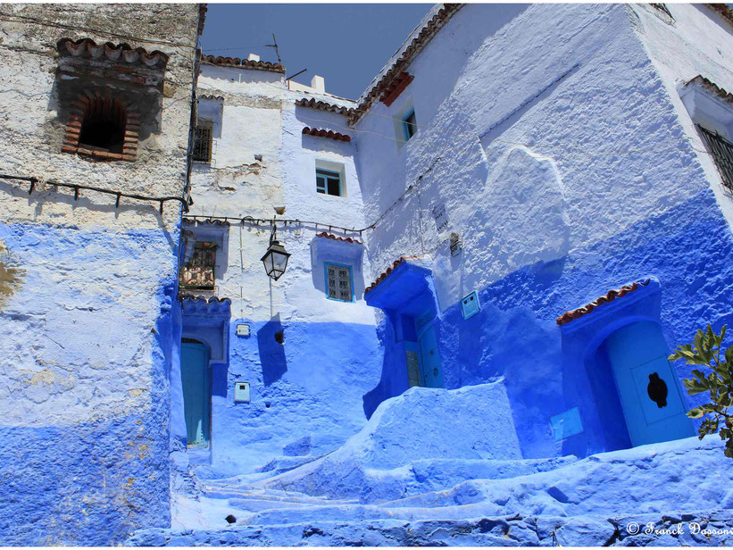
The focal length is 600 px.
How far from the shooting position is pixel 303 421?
11.0m

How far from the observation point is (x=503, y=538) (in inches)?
169

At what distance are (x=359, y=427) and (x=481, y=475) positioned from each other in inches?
169

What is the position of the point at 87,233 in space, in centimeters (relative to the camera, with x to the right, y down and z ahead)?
(-260, -39, 551)

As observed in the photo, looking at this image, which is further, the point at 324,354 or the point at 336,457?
the point at 324,354

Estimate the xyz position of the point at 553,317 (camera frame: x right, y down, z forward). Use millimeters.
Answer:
(2805, 638, 9043)

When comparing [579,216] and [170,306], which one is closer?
[170,306]

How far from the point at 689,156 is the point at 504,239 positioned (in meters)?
3.07

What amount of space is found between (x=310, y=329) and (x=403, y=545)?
26.3ft

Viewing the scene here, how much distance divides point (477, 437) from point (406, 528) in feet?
15.3

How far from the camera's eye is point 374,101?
14.8 metres

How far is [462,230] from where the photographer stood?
36.9 ft

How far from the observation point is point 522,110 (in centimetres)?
1071

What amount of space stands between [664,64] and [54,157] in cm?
855

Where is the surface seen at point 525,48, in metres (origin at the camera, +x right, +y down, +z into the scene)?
(2.90, -4.14, 10.98)

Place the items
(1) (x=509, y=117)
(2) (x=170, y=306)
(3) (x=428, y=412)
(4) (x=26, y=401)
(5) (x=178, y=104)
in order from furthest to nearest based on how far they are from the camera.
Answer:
(1) (x=509, y=117) → (3) (x=428, y=412) → (5) (x=178, y=104) → (2) (x=170, y=306) → (4) (x=26, y=401)

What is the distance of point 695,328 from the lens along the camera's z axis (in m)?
7.36

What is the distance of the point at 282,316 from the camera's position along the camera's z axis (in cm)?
1198

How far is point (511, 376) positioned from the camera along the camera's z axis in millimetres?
9407

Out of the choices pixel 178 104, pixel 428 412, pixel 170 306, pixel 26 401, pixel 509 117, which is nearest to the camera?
pixel 26 401

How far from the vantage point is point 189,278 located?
11.8 meters

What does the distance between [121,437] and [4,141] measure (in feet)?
10.3

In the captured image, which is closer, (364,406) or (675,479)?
(675,479)
